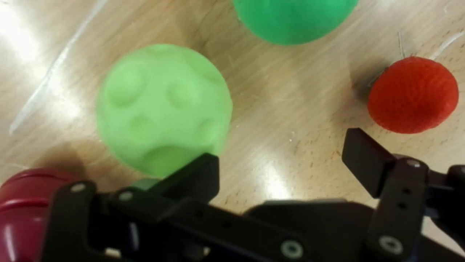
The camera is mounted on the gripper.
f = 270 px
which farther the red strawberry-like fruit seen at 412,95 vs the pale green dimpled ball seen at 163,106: the red strawberry-like fruit
